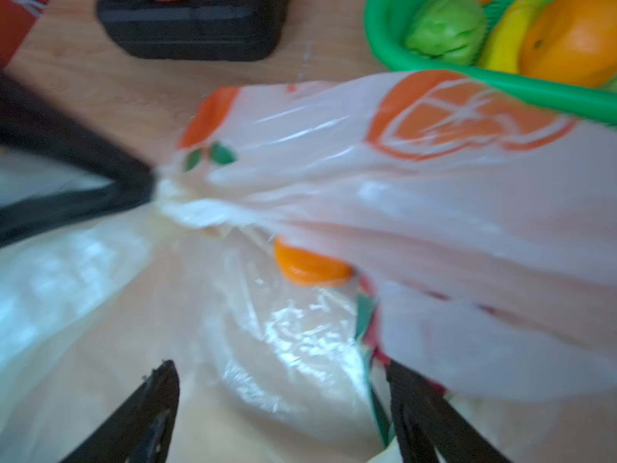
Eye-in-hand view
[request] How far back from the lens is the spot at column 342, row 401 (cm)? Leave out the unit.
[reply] 22.5
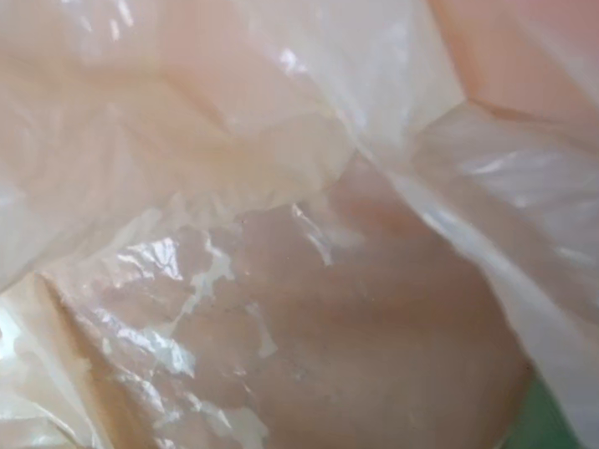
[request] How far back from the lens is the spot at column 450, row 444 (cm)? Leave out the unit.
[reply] 15.6
